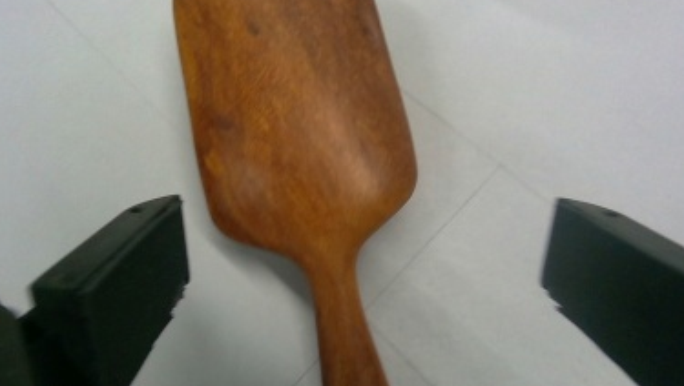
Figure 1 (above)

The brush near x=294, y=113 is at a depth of 14.3 cm.
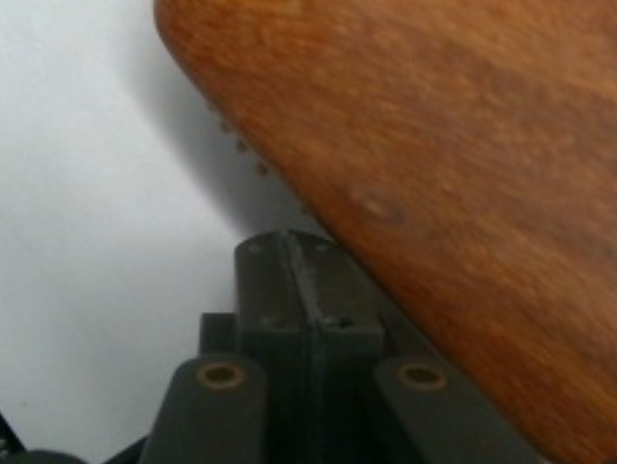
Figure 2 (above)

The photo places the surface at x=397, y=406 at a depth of 6.7 cm.
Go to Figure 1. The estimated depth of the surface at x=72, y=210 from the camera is 18.2 cm.
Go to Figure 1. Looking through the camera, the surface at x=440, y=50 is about 20.5 cm away.
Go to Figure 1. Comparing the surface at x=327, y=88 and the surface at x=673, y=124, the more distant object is the surface at x=673, y=124.
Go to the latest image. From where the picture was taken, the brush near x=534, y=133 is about 8.7 cm away.
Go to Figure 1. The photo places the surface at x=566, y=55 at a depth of 20.1 cm.
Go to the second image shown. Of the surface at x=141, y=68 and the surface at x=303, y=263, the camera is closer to the surface at x=303, y=263.
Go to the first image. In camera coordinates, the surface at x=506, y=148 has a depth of 18.6 cm.
